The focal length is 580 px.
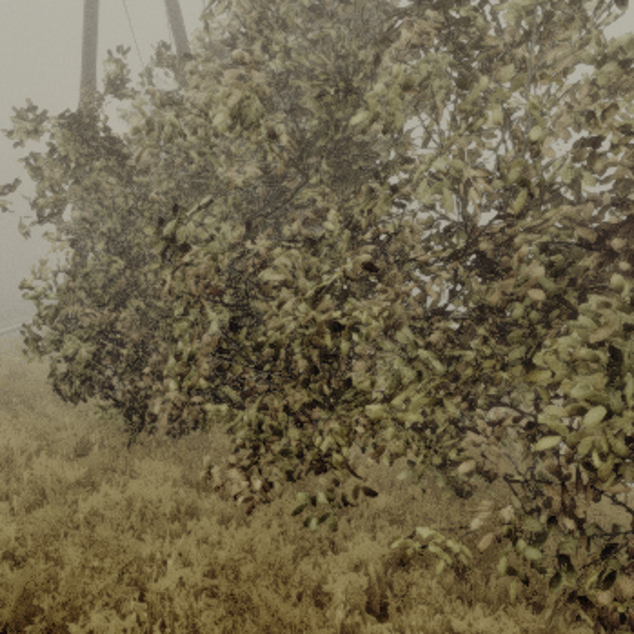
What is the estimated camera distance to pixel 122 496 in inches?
230

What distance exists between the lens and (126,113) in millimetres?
10459

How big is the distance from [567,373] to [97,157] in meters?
5.76

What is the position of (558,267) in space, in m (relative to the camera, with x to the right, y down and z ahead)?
(1.53, -0.28, 4.10)

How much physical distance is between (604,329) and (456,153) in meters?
2.02

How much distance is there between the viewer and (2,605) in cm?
374

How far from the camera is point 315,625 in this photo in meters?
3.45

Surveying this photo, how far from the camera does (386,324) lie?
4.25 metres

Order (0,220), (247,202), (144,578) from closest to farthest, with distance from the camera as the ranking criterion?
1. (144,578)
2. (247,202)
3. (0,220)

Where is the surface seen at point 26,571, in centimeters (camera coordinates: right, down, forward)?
(-200, 175, 359)

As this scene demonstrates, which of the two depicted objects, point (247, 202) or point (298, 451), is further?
point (247, 202)

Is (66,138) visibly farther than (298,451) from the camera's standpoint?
Yes

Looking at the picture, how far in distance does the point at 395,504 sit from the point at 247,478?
8.78 ft

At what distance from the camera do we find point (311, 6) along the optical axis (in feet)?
19.4

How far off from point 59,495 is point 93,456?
645 mm

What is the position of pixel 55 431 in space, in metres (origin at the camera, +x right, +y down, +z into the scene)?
(-3.96, 1.73, 8.17)

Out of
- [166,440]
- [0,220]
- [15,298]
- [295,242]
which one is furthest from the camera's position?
[0,220]

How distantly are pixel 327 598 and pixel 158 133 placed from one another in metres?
4.06

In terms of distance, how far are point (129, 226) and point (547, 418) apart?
5.51 m

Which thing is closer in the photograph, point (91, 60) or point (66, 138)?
point (66, 138)

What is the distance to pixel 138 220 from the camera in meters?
7.36

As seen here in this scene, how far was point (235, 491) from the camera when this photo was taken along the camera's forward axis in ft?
13.0
